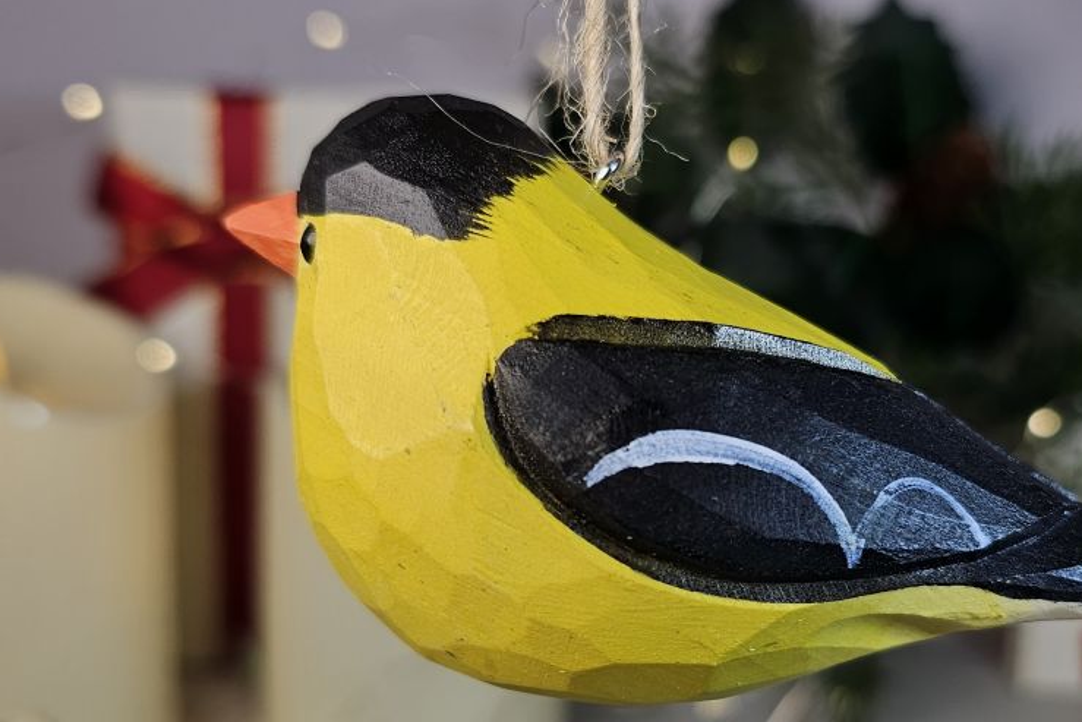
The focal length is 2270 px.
Using depth, how far is the white gift box at (195, 314) from the white pillar candle at (375, 680)? Tell me briefly.
Roughly 105 millimetres.
Please report the distance between the lens and the gift box with red ribbon at (207, 305). Answer in a sentence.
I'd estimate 440 millimetres.
Which one is less deep in the scene, the american goldfinch figurine at (642, 441) or the white pillar candle at (375, 680)? Answer in a sentence.
The american goldfinch figurine sits closer.
